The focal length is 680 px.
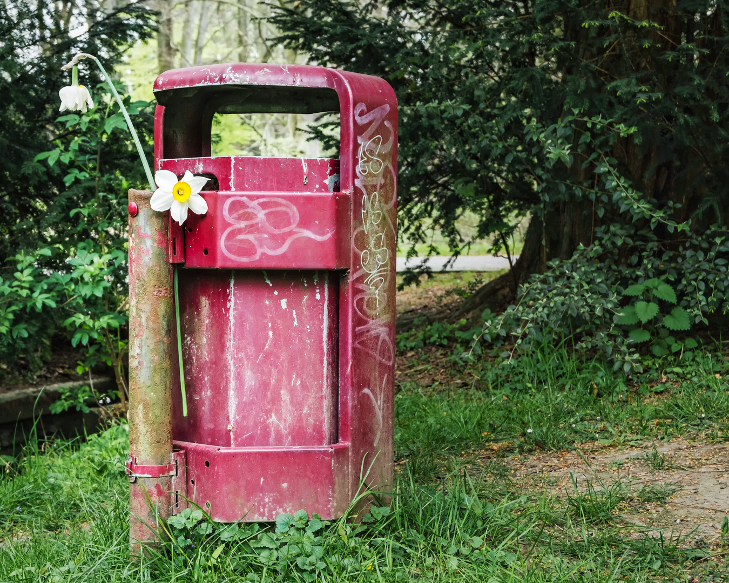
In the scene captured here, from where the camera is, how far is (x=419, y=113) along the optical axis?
16.9 feet

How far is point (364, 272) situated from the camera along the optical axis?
8.14ft

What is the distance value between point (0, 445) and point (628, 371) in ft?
14.4

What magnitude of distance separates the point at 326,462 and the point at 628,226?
3.32m

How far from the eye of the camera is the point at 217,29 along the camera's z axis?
20.8 meters

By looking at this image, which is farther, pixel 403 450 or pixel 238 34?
pixel 238 34

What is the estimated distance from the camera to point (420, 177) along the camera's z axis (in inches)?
233

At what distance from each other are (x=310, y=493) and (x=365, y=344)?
56 cm

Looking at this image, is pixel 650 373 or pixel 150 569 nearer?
pixel 150 569

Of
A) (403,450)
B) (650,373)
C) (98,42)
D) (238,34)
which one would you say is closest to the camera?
(403,450)

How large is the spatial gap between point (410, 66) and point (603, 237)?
1.95 meters

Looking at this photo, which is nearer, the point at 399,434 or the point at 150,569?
the point at 150,569

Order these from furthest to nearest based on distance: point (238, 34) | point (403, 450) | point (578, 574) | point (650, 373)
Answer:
point (238, 34) → point (650, 373) → point (403, 450) → point (578, 574)

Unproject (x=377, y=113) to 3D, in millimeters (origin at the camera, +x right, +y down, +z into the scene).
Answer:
(49, -658, 2523)

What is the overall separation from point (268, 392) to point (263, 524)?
1.59 ft

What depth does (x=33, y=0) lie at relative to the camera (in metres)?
5.17

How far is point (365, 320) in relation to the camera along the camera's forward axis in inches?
98.2

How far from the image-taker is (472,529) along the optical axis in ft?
8.41

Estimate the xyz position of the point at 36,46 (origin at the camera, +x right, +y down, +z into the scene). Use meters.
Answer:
(-2.52, -1.89, 5.27)

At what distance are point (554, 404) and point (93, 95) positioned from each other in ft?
13.1

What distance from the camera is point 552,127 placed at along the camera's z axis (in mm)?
4301

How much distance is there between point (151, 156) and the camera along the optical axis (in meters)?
5.20

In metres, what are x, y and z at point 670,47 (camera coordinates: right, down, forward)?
(2.20, -1.75, 4.92)
